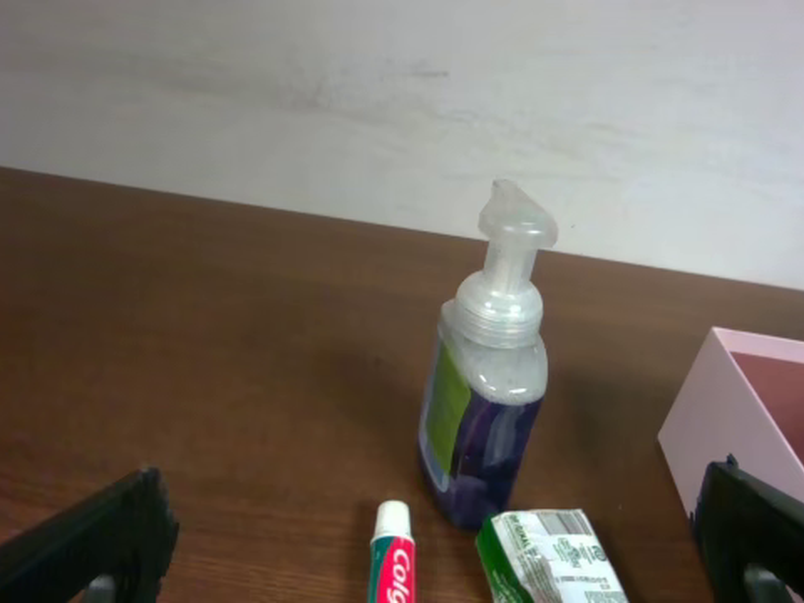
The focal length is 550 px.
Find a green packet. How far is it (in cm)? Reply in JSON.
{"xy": [546, 563], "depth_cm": 23.8}
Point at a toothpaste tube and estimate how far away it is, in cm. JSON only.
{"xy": [391, 543], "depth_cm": 25.0}
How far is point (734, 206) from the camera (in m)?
0.597
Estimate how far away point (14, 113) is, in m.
0.587
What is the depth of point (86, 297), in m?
0.425
